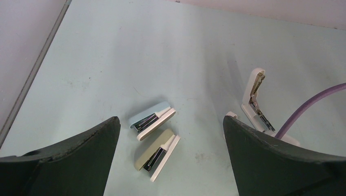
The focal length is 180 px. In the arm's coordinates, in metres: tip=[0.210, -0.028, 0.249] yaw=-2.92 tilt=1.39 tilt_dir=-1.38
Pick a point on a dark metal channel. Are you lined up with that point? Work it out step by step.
Dark metal channel: at (257, 110)
Spot straight below the gripper: (156, 161)
Offset right in the picture ~ 0.242 m
Offset up in the picture ~ 0.123 m
Picture right, in the arm's axes = (cos(yaw), sin(yaw)) = (cos(-2.92), sin(-2.92)) = (-0.976, -0.220)
Picture up, in the arm's axes = (-sin(yaw), cos(yaw)) = (0.220, -0.976)
Move = offset right * picture right + offset up * picture up = 0.242 * (-0.976, -0.220) + 0.123 * (0.220, -0.976) = (-0.209, -0.173) m
Goal = tip + move = (0.210, -0.028) + (-0.209, -0.173) = (0.001, -0.201) m
Length of the move = sqrt((-0.209)**2 + (-0.173)**2) = 0.271 m
Lined up (within 0.02 m)? 0.271 >= 0.02, so no
